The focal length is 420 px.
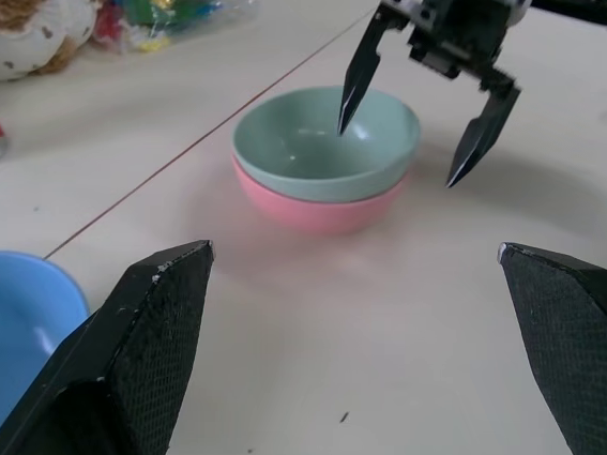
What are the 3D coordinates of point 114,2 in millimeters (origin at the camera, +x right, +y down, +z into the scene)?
(-203, -242, 452)

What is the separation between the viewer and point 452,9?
0.23m

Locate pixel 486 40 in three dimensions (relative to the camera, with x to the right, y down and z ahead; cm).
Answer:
(10.4, -10.7, 23.4)

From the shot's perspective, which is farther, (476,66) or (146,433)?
(476,66)

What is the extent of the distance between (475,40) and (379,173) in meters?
0.09

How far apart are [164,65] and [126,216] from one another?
22.7 cm

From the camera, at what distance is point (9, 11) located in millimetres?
350

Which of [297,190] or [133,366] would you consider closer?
[133,366]

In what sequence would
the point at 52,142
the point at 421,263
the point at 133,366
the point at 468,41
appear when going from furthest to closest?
the point at 52,142 > the point at 421,263 > the point at 468,41 > the point at 133,366

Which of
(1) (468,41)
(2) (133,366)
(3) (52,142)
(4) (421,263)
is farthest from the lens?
(3) (52,142)

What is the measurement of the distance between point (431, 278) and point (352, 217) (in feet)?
0.23

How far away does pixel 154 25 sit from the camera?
466 mm

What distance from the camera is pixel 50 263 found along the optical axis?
21.3cm

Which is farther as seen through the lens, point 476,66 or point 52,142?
point 52,142

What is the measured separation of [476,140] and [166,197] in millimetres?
228

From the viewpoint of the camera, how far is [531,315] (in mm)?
86

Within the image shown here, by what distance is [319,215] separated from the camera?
0.27 m

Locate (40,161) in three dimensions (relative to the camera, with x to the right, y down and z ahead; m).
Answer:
(-0.218, -0.055, 0.352)

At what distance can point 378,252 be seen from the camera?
30.2 cm

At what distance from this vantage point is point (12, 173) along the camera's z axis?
0.34m

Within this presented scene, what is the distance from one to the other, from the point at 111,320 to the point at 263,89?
0.42 metres

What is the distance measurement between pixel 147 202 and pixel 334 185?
157 millimetres

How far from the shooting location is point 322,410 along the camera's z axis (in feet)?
0.76
